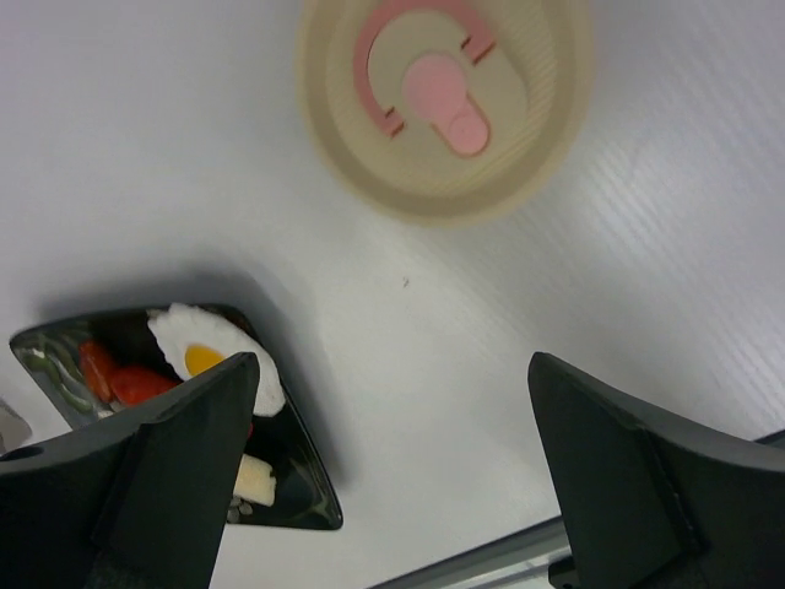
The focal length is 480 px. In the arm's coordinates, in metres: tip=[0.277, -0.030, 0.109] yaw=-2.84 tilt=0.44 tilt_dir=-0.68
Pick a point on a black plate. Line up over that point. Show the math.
Black plate: at (47, 349)
Where the gripper would land: (445, 241)
Gap right in the picture: about -0.256 m
Gap up in the picture: about -0.088 m
Picture right, in the arm's axes = (cos(yaw), sin(yaw)) = (cos(-2.84), sin(-2.84)) = (-0.955, -0.297)
Picture up, in the arm's axes = (-sin(yaw), cos(yaw)) = (0.297, -0.955)
Move = gap right * picture right + gap up * picture up = -0.256 * (-0.955, -0.297) + (-0.088) * (0.297, -0.955) = (0.218, 0.160) m
Target = tip + move = (0.277, -0.030) + (0.218, 0.160) = (0.495, 0.130) m
Length of the move = sqrt(0.218^2 + 0.160^2) = 0.270 m
Lined up before moving (within 0.02 m)? 0.270 >= 0.02, so no
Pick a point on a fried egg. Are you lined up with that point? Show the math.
Fried egg: at (194, 338)
Where the gripper would land: (445, 241)
Gap right in the picture: about -0.133 m
Gap up in the picture: about -0.057 m
Picture right, in the arm's axes = (cos(yaw), sin(yaw)) = (cos(-2.84), sin(-2.84)) = (-0.955, -0.297)
Picture up, in the arm's axes = (-sin(yaw), cos(yaw)) = (0.297, -0.955)
Move = gap right * picture right + gap up * picture up = -0.133 * (-0.955, -0.297) + (-0.057) * (0.297, -0.955) = (0.110, 0.094) m
Target = tip + move = (0.277, -0.030) + (0.110, 0.094) = (0.387, 0.064) m
Length of the move = sqrt(0.110^2 + 0.094^2) = 0.145 m
Lined up (within 0.02 m)? 0.145 >= 0.02, so no
